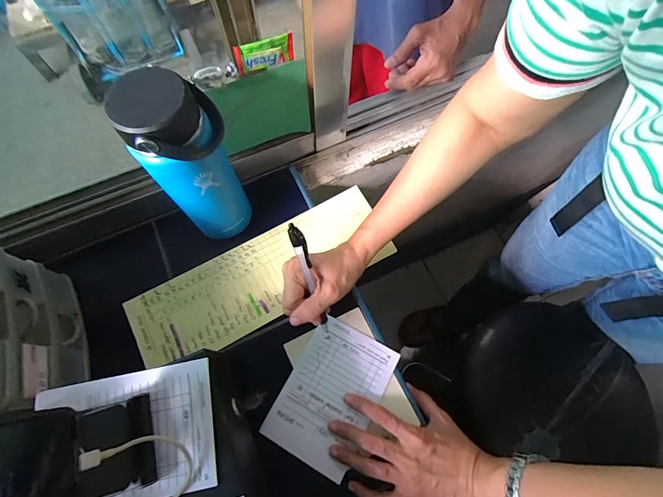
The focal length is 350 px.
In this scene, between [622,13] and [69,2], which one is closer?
[622,13]

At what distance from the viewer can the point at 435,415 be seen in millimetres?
387

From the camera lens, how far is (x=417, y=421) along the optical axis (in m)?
0.375

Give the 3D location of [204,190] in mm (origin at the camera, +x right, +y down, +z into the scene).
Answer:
(-126, -58, 349)

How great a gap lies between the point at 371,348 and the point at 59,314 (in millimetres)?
357

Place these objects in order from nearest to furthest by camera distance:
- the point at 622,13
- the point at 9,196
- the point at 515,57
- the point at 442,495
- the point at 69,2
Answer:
1. the point at 622,13
2. the point at 515,57
3. the point at 442,495
4. the point at 69,2
5. the point at 9,196

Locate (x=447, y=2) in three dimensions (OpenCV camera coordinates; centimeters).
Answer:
(22.2, -47.3, 67.2)

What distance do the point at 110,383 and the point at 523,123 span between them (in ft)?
1.468

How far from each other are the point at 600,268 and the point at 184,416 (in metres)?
0.623

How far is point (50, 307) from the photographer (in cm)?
38.2

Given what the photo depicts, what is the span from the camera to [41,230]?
1.349ft

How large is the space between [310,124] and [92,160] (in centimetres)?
178.5

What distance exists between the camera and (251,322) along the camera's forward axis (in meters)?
0.420

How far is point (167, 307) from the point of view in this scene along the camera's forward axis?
1.400ft

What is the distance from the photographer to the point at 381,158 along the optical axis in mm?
533

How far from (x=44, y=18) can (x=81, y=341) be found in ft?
7.286

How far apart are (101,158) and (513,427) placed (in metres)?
2.037

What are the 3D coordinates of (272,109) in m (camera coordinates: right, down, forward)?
(-0.069, -0.165, 0.414)

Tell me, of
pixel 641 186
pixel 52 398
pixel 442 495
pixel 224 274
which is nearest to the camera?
pixel 641 186

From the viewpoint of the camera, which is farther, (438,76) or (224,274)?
(438,76)

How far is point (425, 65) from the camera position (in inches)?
20.44

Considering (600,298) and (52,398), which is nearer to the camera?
(52,398)

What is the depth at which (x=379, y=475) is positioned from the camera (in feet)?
1.115
